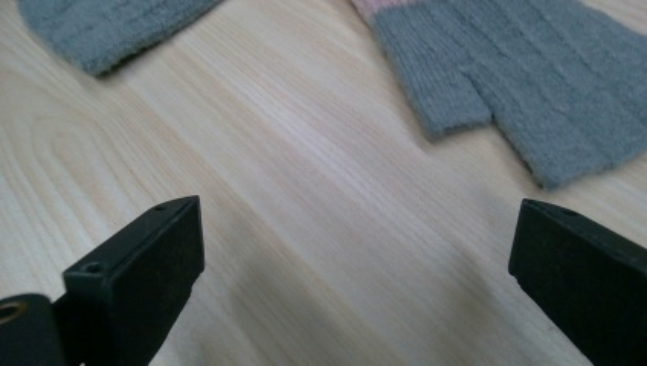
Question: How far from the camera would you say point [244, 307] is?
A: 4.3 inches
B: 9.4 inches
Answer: A: 4.3 inches

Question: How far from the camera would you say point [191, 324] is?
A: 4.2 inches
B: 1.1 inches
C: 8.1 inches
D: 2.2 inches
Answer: A: 4.2 inches

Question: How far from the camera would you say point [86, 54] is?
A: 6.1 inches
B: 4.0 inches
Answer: A: 6.1 inches

